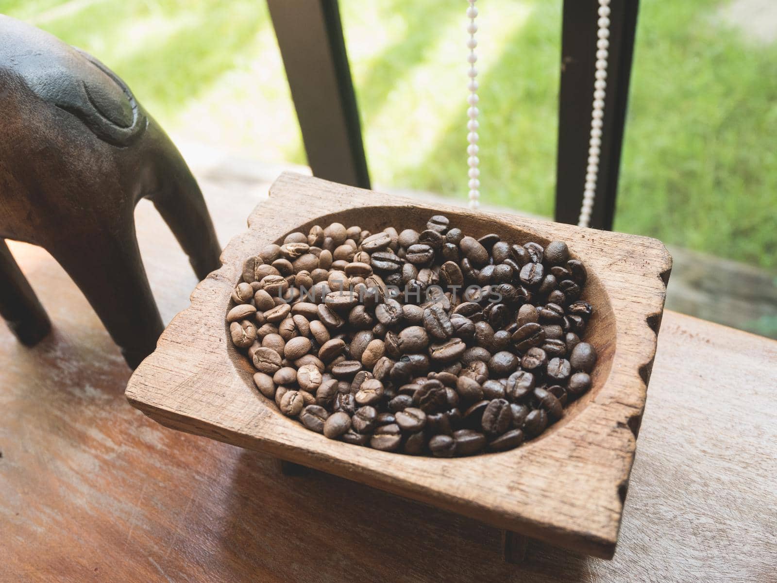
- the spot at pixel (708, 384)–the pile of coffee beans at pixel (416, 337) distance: 13.6 cm
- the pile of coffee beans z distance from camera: 32.8 cm
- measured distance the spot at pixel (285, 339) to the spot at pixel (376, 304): 3.6 cm
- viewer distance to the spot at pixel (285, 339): 34.1 cm
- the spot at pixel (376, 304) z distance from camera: 34.2 cm
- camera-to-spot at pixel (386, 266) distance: 35.2 cm
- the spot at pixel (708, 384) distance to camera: 38.2 cm
